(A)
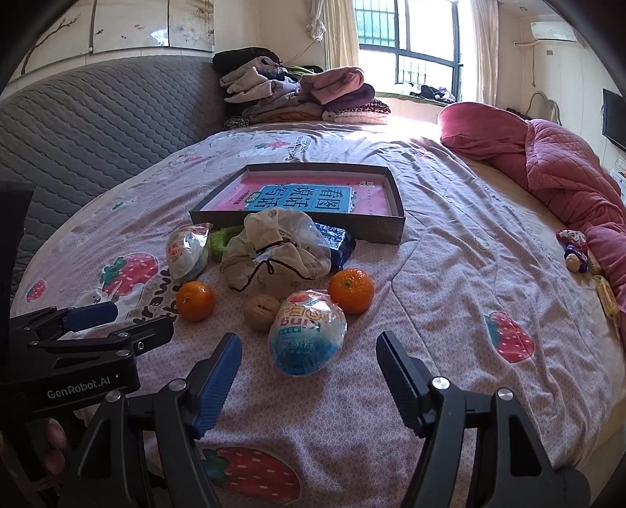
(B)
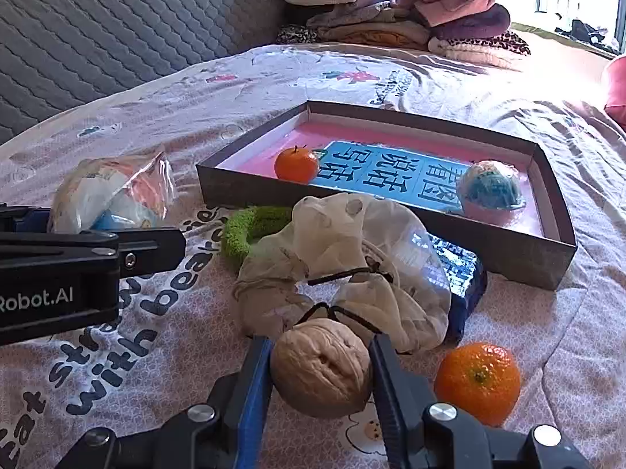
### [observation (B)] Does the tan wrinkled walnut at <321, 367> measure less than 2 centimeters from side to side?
no

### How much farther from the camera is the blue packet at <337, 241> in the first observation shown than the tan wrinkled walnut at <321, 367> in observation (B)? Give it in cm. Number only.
14.9

